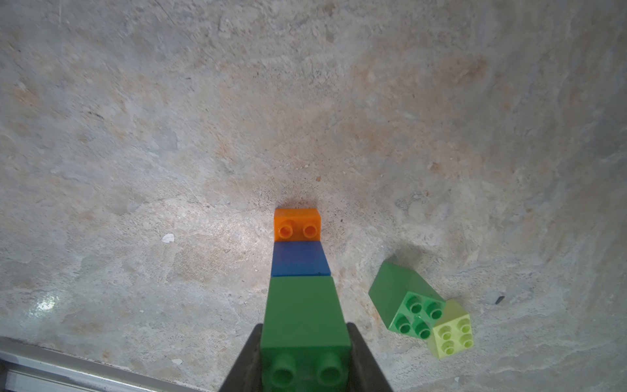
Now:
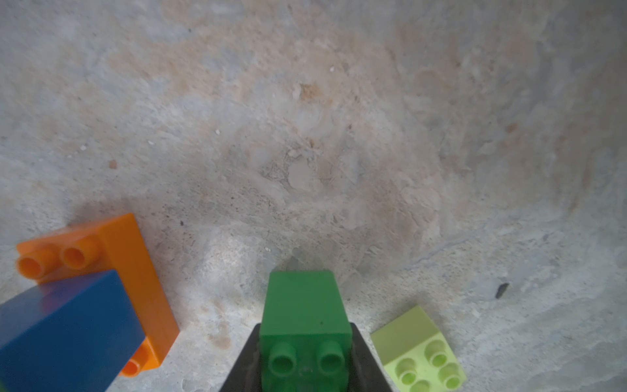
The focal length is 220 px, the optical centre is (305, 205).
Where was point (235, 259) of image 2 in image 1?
[362, 248]
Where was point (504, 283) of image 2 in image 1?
[502, 296]
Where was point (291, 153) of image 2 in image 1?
[415, 196]
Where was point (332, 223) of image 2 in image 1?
[422, 239]
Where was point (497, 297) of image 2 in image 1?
[496, 303]
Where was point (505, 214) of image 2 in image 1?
[513, 256]
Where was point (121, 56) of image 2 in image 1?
[348, 124]
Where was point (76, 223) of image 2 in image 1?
[283, 206]
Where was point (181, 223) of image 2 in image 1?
[341, 220]
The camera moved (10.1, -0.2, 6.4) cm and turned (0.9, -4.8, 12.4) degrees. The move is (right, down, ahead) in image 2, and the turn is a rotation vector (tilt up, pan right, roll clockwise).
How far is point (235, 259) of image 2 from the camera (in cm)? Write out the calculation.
Same point in image 1: (362, 248)
Lens distortion: small
With the camera's turn undone = (362, 248) rotated by (-0.9, 4.8, -12.4) degrees = (391, 237)
Disparity in x = 391 - 235 = 156 px
Pixels from centre = 391 - 305 = 86 px
Depth = (focal length * move right - pixels from centre * move ahead) / disparity = (220 * 10.1 - 86 * 6.4) / 156 = (2222 - 550.4) / 156 = 1671.6 / 156 = 10.7 cm
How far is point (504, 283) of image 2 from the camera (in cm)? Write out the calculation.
Same point in image 1: (502, 296)
Lens distortion: small
With the camera's turn undone = (502, 296) rotated by (-0.9, 4.8, -12.4) degrees = (557, 257)
Disparity in x = 557 - 504 = 53 px
Pixels from centre = 557 - 305 = 252 px
Depth = (focal length * move right - pixels from centre * move ahead) / disparity = (220 * 10.1 - 252 * 6.4) / 53 = (2222 - 1612.8) / 53 = 609.2 / 53 = 11.5 cm
